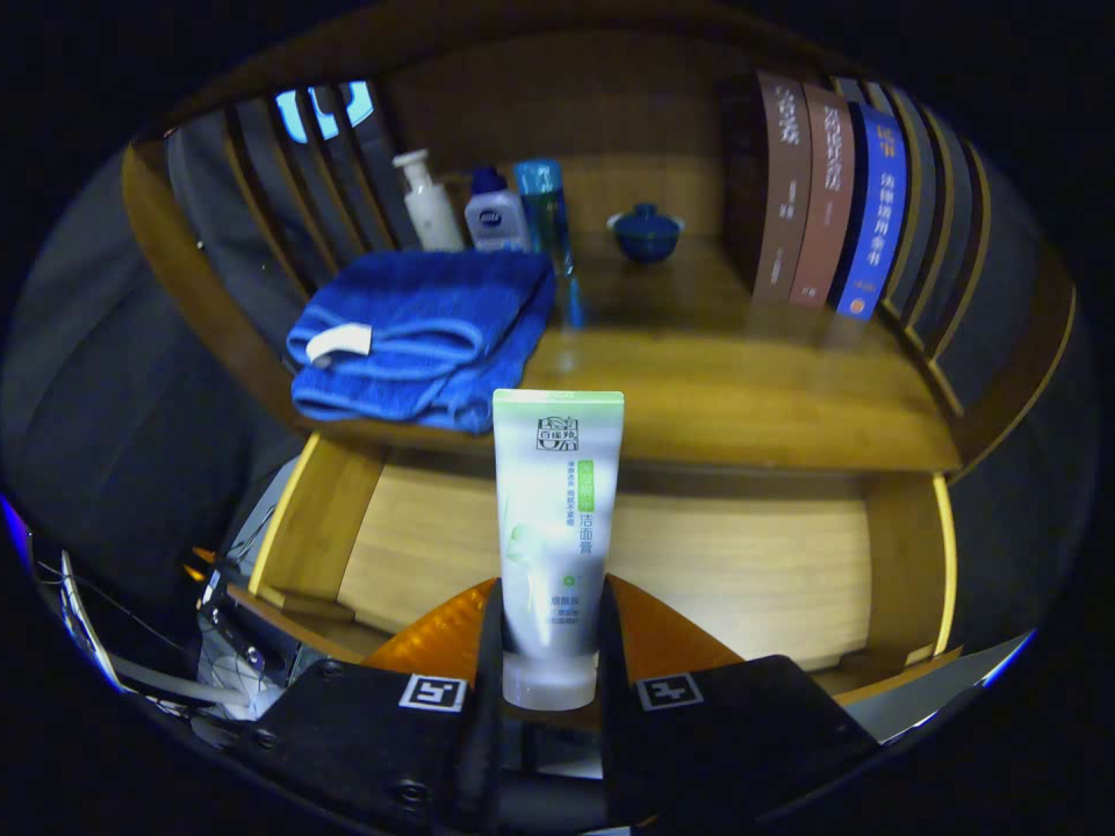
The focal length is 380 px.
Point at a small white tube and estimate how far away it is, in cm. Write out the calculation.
Position in the image: (559, 427)
Edges: (501, 549), (608, 549)
Span in pixels = 608 − 501 = 107 px
True span ≈ 3.6 cm
Distance from the camera = focal length × true span ÷ span in pixels = 380 × 3.6 ÷ 107 = 12.8 cm
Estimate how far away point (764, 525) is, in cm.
27.5
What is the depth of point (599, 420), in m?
0.12
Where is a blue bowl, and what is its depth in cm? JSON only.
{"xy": [646, 230], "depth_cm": 29.2}
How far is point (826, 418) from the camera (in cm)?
20.1
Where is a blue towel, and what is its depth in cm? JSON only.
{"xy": [450, 305], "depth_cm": 22.6}
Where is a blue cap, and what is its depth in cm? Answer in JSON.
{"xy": [538, 172], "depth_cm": 23.8}
